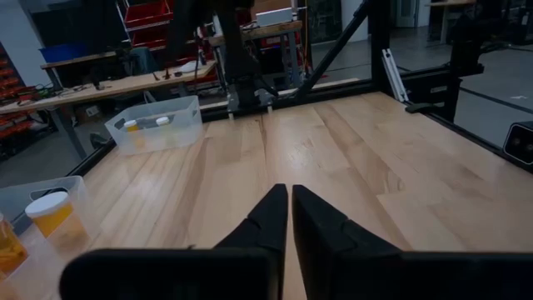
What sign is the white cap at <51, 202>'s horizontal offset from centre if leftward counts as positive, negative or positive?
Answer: positive
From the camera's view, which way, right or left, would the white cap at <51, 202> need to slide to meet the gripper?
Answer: right
